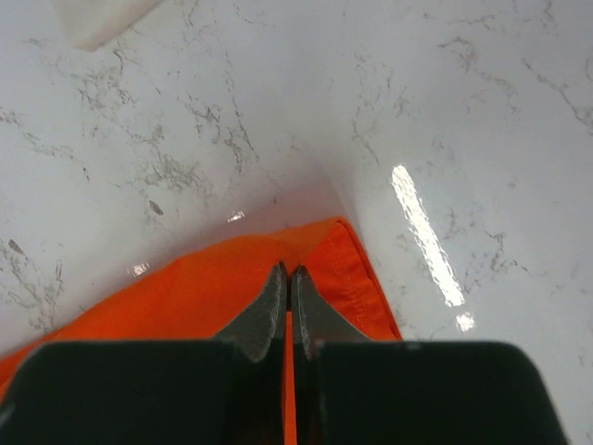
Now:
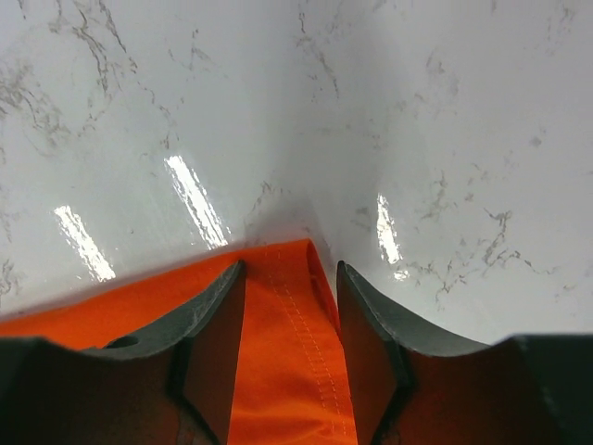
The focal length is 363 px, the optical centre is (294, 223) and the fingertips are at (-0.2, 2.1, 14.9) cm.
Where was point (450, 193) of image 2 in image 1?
[459, 222]
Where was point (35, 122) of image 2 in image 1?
[198, 193]
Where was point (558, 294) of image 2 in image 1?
[553, 292]
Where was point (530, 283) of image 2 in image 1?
[528, 284]
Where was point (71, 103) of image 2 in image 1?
[220, 180]
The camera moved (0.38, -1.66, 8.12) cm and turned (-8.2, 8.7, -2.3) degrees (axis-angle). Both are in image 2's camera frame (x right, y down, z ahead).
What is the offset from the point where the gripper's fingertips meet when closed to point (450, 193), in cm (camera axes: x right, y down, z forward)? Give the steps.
In image 1: (459, 222)
Lens distortion: small
Corrected for the turn = (459, 222) rotated by (8.2, -8.7, 2.3) degrees = (398, 176)
Parallax in x = 398 − 450 = -52 px
Pixels from centre = 398 − 294 = 104 px
Depth = (focal length × move right − pixels from centre × move ahead) / parallax = (363 × 0.38 − 104 × 8.12) / (-52) = (137.94 − 844.48) / (-52) = -706.54 / (-52) = 13.6 cm
Right of the camera = (x − centre x) × depth / focal length = (450 − 294) × 13.6 / 363 = 5.8 cm
Down from the camera = (y − centre y) × depth / focal length = (193 − 223) × 13.6 / 363 = -1.1 cm
From the fingertips = (right, down, depth) − fingertips = (5.8, -1.1, 13.6) − (-0.2, 2.1, 14.9) = (6.0, -3.2, -1.3) cm
If I closed now, would that point be between the fingertips? no
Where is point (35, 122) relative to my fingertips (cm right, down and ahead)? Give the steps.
In image 1: (198, 193)
Lens distortion: small
Corrected for the turn = (198, 193) rotated by (8.2, -8.7, 2.3) degrees = (135, 131)
Parallax in x = 135 − 35 = 100 px
Pixels from centre = 135 − 294 = -159 px
Depth = (focal length × move right − pixels from centre × move ahead) / parallax = (363 × 0.38 − (-159) × 8.12) / 100 = (137.94 − (-1291.08)) / 100 = 1429.02 / 100 = 14.3 cm
Right of the camera ≈ -10.4 cm
Down from the camera ≈ -4.0 cm
From the fingertips = (right, down, depth) − fingertips = (-10.4, -4.0, 14.3) − (-0.2, 2.1, 14.9) = (-10.2, -6.1, -0.6) cm
If I closed now, would that point be between the fingertips? no
